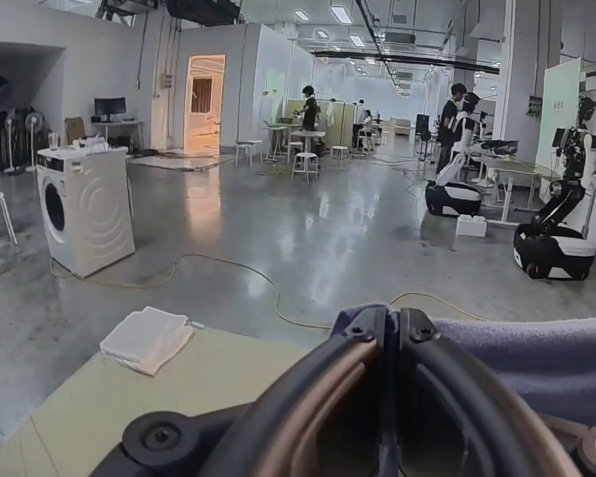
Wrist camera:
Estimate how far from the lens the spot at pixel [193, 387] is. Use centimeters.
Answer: 81 cm.
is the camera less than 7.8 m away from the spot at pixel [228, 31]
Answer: Yes.
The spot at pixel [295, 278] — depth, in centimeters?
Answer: 236 cm.
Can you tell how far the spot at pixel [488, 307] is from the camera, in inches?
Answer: 73 in.
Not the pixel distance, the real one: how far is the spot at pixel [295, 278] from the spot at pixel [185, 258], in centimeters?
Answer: 92 cm.
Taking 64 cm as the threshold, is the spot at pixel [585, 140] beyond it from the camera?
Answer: Yes.
